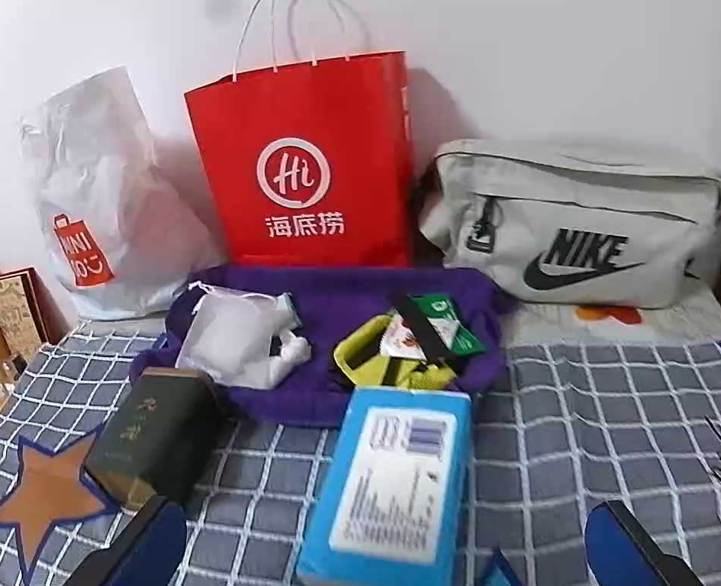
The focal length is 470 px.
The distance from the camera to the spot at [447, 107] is 0.559m.
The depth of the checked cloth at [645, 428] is 0.346m.
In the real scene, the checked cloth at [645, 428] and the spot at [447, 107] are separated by 0.435m, point to point.
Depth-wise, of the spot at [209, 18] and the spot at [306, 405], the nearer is the spot at [306, 405].
